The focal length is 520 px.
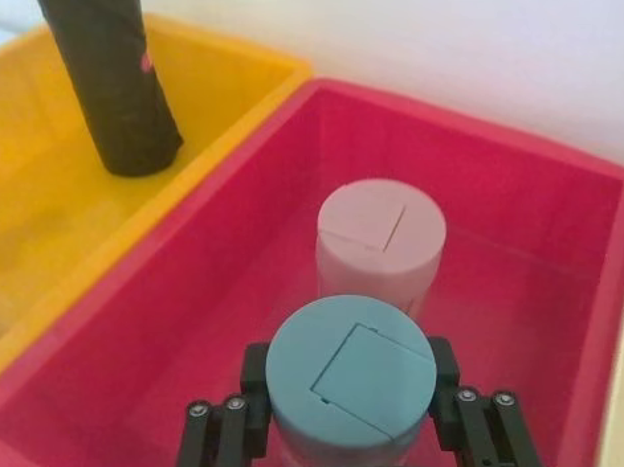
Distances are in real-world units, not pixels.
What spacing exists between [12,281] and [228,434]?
208 millimetres

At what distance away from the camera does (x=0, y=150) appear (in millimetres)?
329

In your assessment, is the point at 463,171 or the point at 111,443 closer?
the point at 111,443

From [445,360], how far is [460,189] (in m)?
0.148

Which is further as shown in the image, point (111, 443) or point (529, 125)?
point (529, 125)

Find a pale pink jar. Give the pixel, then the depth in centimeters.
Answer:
[379,245], 19.1 centimeters

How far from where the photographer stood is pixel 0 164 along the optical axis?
1.091ft

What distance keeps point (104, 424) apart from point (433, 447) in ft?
0.459

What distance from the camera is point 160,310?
22.4cm

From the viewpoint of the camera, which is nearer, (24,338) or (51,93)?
(24,338)

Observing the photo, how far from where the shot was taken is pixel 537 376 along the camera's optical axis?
239 mm

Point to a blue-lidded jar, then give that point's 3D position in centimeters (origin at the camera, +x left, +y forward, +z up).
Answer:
[351,384], at (-1.1, 14.4, -4.3)

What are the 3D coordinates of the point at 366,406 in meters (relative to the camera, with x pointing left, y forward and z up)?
(-0.015, 0.140, -0.048)

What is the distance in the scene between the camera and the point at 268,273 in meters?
0.284

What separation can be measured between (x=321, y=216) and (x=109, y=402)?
0.116m

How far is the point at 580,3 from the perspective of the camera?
0.253 meters

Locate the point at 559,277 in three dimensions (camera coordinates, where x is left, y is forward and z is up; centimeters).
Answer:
(-13.4, 27.5, -2.4)

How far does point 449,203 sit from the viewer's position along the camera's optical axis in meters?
0.290

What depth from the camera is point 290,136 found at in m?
0.277
